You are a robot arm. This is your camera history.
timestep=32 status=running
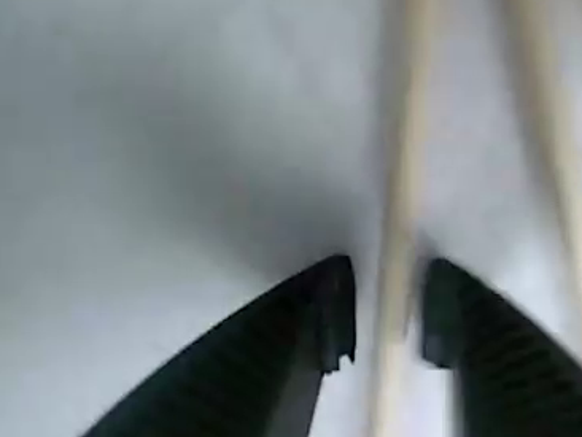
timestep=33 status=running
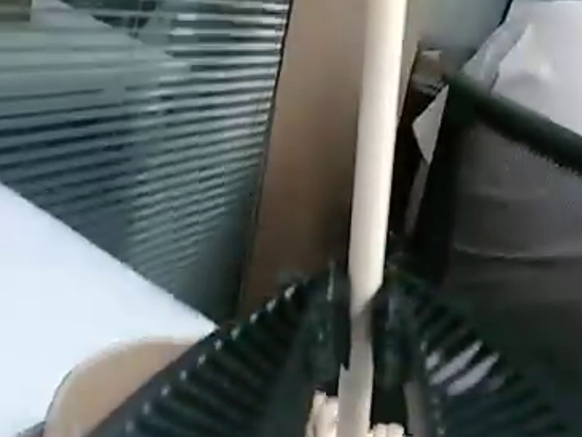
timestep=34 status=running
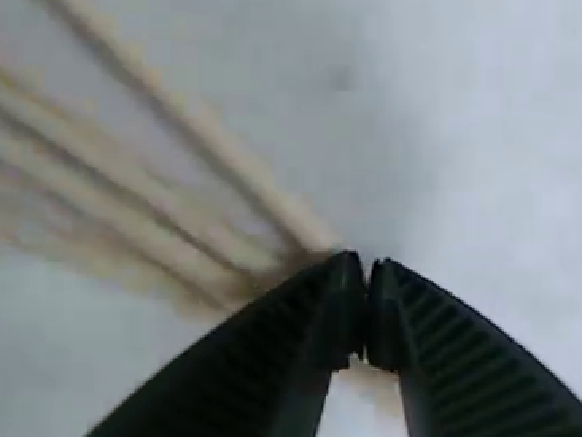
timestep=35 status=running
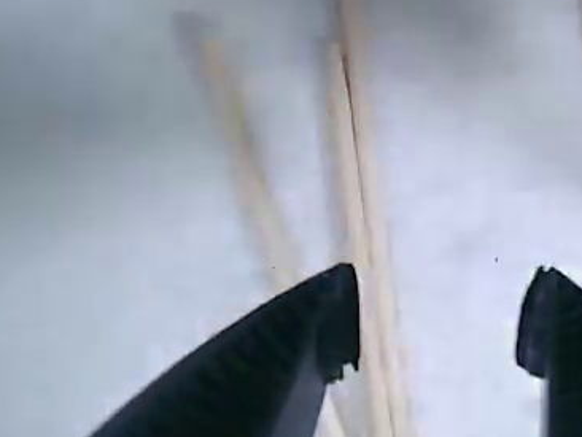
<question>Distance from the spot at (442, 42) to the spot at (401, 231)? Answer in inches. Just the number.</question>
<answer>2.0</answer>
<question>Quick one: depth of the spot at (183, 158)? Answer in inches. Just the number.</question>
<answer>7.2</answer>
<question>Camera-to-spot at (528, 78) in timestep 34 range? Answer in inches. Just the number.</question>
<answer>4.8</answer>
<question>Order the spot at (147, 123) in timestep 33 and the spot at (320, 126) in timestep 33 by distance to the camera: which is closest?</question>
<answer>spot at (147, 123) in timestep 33</answer>
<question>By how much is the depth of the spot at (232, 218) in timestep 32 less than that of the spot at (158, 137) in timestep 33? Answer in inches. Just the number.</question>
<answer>36.8</answer>
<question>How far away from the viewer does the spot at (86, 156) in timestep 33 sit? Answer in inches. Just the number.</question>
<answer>39.0</answer>
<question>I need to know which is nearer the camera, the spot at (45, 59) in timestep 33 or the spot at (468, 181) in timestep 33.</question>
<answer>spot at (468, 181) in timestep 33</answer>
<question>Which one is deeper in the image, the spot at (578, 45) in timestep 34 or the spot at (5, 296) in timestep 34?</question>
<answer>spot at (5, 296) in timestep 34</answer>
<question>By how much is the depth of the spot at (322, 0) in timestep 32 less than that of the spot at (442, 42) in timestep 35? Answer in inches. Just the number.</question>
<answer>2.5</answer>
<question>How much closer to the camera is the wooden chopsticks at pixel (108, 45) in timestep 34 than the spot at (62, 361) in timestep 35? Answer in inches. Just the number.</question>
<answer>2.3</answer>
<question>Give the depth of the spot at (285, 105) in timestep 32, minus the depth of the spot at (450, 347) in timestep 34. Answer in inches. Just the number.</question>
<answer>0.8</answer>
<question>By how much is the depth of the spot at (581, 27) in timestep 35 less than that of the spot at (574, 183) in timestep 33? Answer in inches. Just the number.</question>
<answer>19.3</answer>
